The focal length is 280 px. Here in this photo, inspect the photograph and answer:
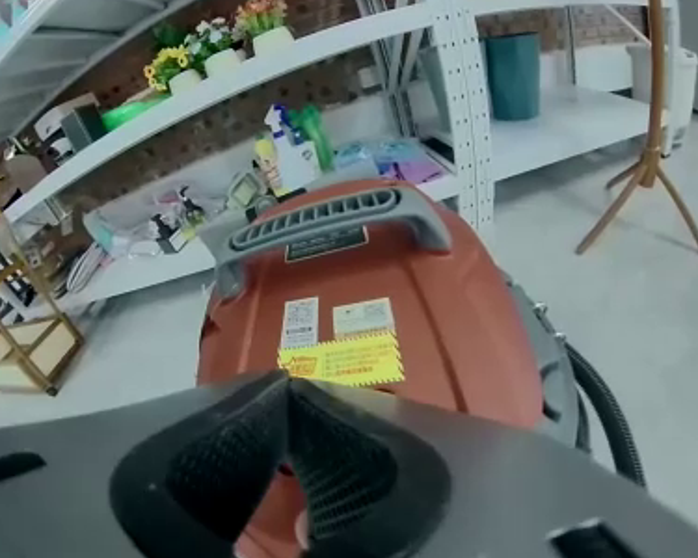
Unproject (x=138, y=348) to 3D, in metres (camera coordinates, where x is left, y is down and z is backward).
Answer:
(0.702, 0.264, -0.799)

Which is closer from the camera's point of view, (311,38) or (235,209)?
(311,38)

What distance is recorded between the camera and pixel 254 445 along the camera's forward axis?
3.34 inches

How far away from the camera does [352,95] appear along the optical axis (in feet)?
3.539

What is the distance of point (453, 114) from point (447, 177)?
166 millimetres

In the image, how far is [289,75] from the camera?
98.1 cm

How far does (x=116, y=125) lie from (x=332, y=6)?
0.941m

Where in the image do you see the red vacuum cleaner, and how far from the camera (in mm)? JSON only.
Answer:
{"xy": [356, 302], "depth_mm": 158}

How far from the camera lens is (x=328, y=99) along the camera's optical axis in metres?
1.073

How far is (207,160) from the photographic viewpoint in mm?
1123

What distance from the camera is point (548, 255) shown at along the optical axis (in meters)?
0.678

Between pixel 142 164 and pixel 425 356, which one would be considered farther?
pixel 142 164

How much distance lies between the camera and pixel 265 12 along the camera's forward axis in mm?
527

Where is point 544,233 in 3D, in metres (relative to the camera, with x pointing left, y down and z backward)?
(-0.551, -0.111, -0.733)

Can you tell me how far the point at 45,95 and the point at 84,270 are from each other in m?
0.913

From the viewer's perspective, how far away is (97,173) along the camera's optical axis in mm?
1074

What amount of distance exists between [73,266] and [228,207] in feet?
2.334

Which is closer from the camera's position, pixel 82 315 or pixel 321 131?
pixel 321 131
